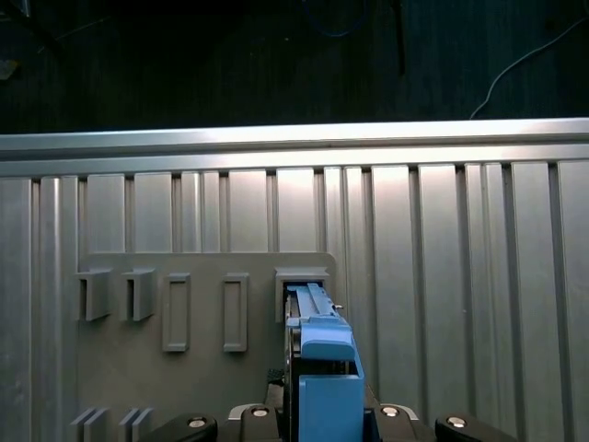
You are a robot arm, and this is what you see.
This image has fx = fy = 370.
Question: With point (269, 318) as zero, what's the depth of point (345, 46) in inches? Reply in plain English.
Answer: Point (345, 46) sits 33.4 inches further back.

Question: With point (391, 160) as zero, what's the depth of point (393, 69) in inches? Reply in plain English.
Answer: Point (393, 69) sits 32.6 inches further back.

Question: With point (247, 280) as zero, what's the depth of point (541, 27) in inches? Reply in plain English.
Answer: Point (541, 27) sits 33.8 inches further back.

